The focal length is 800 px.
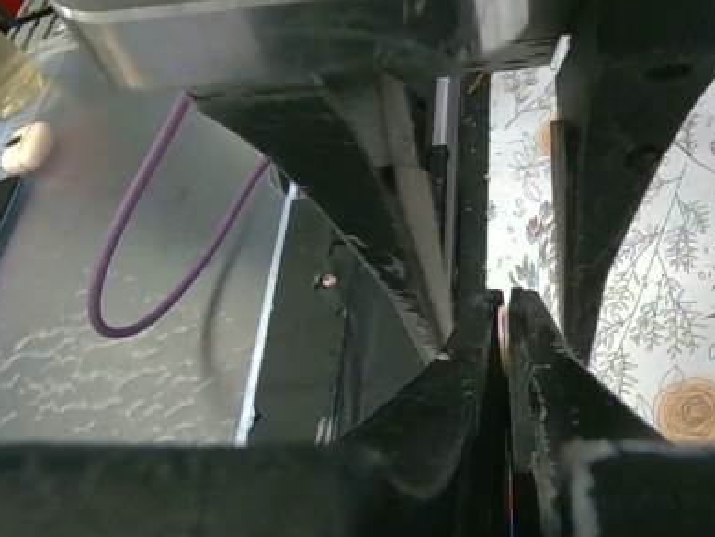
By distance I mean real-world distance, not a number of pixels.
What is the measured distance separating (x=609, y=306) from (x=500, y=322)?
33.1 cm

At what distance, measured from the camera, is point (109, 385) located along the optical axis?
23.55 inches

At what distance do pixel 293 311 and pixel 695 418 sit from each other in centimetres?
27.2

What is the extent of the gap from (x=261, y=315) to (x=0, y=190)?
37.3 cm

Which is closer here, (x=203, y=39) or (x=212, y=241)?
(x=203, y=39)

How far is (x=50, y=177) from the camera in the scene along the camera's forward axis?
2.597 feet

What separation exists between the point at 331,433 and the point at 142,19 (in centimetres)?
41.7

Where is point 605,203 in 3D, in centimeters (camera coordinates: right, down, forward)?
(5.1, -1.3, 15.7)

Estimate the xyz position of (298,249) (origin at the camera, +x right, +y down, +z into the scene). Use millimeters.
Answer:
(-39, -14, 577)

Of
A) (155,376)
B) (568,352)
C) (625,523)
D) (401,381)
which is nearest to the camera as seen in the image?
(625,523)

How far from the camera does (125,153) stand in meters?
0.75

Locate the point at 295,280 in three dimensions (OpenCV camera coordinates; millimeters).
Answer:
(-40, 7, 562)

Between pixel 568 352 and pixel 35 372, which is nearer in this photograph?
pixel 568 352

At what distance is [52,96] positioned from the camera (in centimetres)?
88.2

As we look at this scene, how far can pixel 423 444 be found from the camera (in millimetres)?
80

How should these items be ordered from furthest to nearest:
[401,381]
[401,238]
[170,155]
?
[170,155] → [401,381] → [401,238]

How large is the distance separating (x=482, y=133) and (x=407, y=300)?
0.39m

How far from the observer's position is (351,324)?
1.694 ft

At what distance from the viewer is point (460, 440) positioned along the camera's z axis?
0.08m

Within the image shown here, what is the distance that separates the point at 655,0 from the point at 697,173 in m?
0.37

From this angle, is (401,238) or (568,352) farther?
(401,238)

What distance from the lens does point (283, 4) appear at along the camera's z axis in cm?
7.5

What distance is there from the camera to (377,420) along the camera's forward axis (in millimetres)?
87
